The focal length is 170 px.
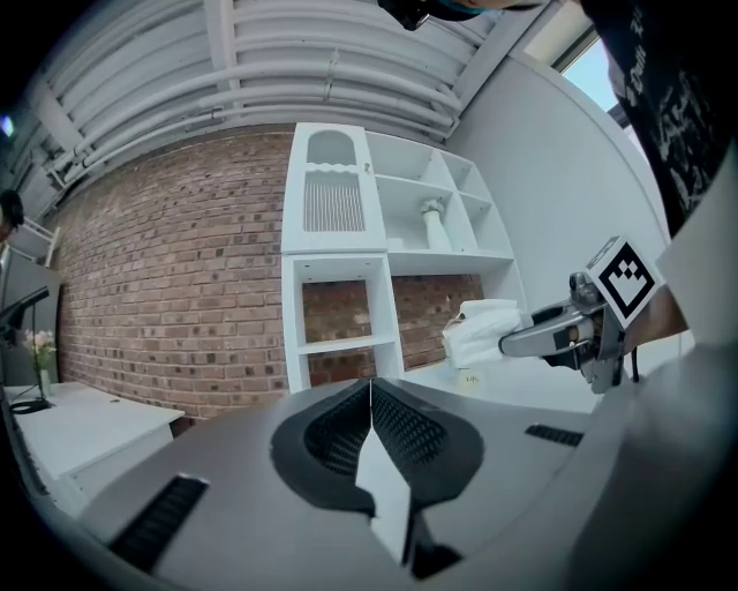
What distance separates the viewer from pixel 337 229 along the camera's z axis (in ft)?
1.577

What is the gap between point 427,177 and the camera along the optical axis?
82.5 cm

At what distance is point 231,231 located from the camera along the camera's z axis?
2.218ft

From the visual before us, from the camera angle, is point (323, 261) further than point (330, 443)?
Yes

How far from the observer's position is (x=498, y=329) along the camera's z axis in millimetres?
172

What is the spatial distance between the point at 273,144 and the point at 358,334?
1.268 m

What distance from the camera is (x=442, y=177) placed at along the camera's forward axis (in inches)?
28.37

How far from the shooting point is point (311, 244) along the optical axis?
0.445m

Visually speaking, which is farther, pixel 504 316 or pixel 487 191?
pixel 487 191

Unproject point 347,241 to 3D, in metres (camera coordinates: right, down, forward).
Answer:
(-0.058, -0.147, 0.472)

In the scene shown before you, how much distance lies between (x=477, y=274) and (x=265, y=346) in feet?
3.799

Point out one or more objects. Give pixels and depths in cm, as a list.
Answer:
- pack [481,328]: 18.2 cm

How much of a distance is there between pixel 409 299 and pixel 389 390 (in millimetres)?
784

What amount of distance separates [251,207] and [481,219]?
121.6 cm

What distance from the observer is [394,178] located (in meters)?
0.594

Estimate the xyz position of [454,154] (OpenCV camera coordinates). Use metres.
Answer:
(0.793, -1.291, 1.249)

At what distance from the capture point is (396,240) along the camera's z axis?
57.4cm

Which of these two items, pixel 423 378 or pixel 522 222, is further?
pixel 522 222
